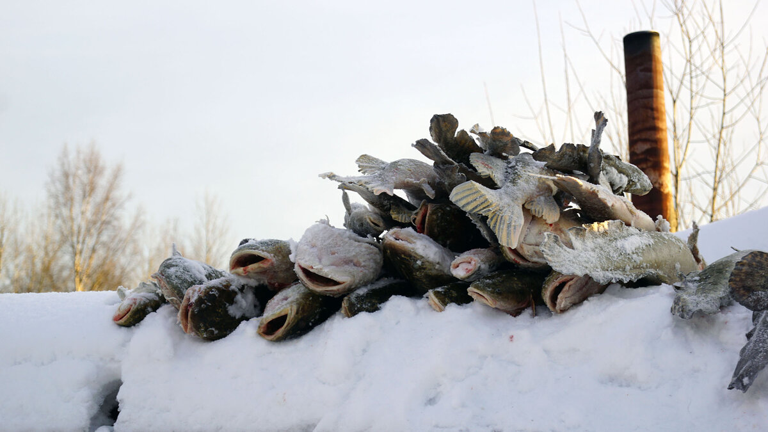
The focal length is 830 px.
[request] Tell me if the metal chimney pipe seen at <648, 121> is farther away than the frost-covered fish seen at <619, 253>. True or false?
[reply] True.
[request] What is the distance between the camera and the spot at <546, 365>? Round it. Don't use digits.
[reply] Five feet.
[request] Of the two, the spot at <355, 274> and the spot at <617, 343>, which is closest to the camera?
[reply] The spot at <617, 343>.
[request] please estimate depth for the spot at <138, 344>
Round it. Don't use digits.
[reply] Seven feet.
